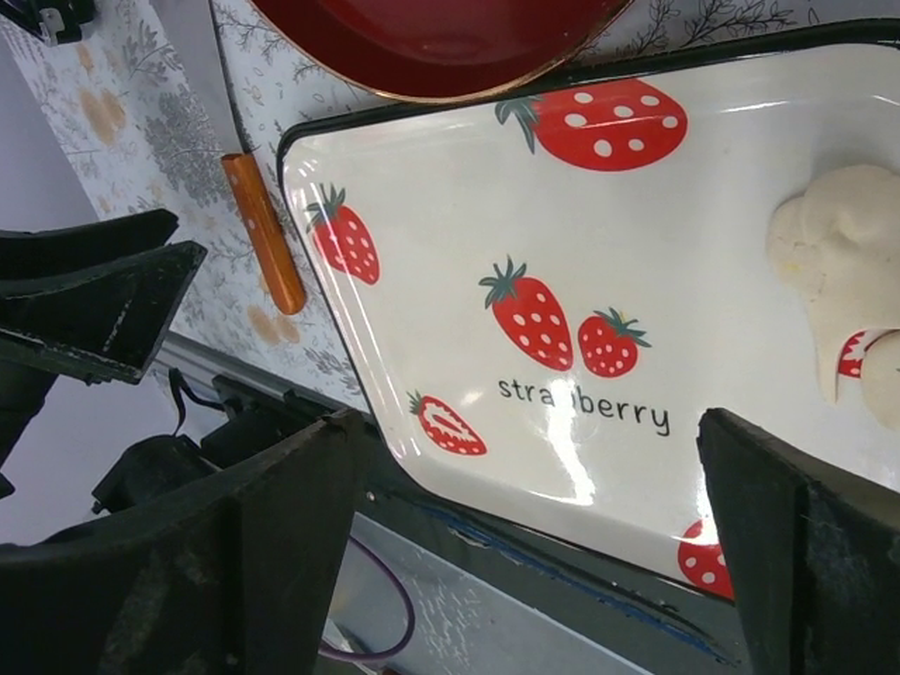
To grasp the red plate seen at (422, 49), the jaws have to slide left.
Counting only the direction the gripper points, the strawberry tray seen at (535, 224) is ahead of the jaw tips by 5.5 inches.
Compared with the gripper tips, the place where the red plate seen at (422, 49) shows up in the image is higher.
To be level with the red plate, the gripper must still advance 7.4 inches.
